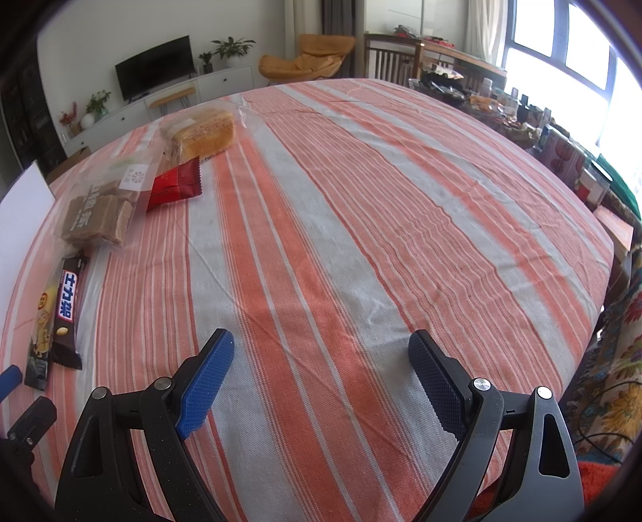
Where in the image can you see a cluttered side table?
(562,152)

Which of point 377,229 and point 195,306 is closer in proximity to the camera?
point 195,306

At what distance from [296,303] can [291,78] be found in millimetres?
1931

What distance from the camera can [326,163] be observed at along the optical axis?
218 mm

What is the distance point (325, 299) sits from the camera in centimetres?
13.1

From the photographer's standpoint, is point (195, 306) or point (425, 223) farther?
point (425, 223)

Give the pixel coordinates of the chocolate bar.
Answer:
(68, 309)

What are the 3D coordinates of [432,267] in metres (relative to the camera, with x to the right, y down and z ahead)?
(0.071, 0.001, 0.142)

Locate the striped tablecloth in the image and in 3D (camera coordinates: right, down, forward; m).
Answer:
[361,200], at (0.033, -0.049, 0.182)

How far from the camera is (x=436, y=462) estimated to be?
2.97 inches

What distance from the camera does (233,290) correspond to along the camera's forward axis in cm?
13.6

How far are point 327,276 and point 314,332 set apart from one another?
3.5cm

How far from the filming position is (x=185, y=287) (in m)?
0.137

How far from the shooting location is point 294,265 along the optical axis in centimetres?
14.6

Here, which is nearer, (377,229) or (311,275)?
(311,275)

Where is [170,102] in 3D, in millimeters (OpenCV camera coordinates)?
(-1485, -1646, 1773)

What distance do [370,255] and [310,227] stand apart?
45 millimetres

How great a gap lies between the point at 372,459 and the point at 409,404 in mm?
31

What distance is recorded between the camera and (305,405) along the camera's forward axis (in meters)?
0.098

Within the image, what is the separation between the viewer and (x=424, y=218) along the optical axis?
6.68 inches

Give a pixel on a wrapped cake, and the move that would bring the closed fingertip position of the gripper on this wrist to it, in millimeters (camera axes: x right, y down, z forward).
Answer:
(200, 134), offset (-121, -171, 79)
